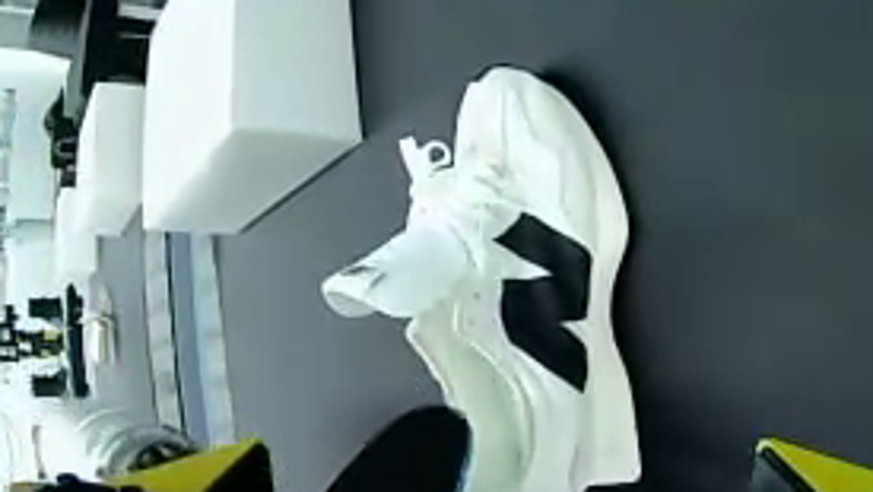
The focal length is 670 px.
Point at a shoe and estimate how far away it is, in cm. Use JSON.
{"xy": [499, 268], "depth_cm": 37.4}
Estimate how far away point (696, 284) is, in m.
0.374
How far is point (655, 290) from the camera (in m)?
0.395
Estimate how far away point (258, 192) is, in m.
0.739
